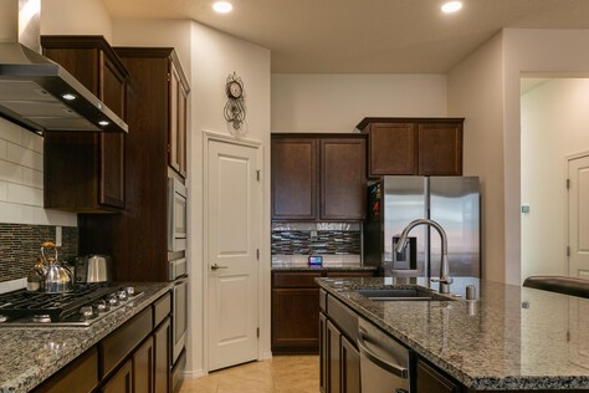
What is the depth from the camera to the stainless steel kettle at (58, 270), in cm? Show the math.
Edges: (53, 242), (56, 293)
Physical span across the line of sight ≈ 25.7 cm
Apparent span = sqrt((56 - 53)^2 + (293 - 242)^2) = 51 px
Focal length ≈ 430 px
Distance = focal length * physical span / apparent span = 430 * 25.7 / 51 = 216.7 cm
